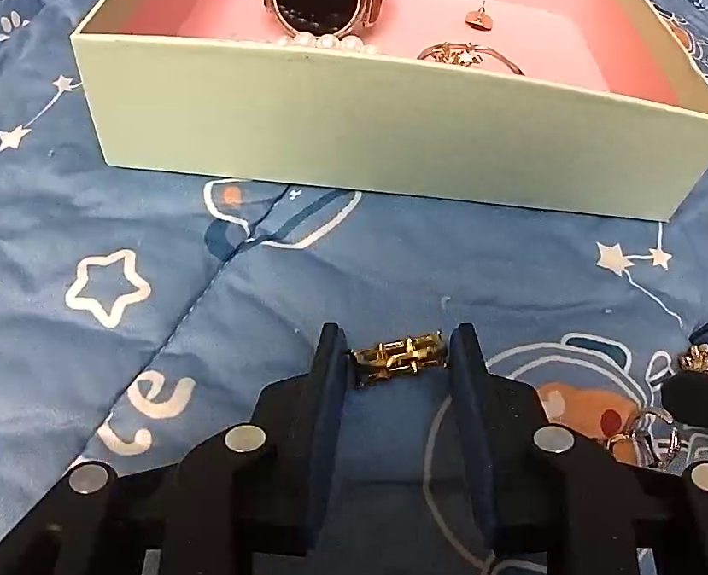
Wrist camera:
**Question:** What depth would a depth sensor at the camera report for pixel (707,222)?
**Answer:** around 167 mm

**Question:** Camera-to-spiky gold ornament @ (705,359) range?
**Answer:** around 129 mm

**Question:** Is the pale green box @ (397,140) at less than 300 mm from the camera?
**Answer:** yes

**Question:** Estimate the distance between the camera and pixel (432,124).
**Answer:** around 134 mm

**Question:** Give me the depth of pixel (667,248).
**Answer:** around 158 mm

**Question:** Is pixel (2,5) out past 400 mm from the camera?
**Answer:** no

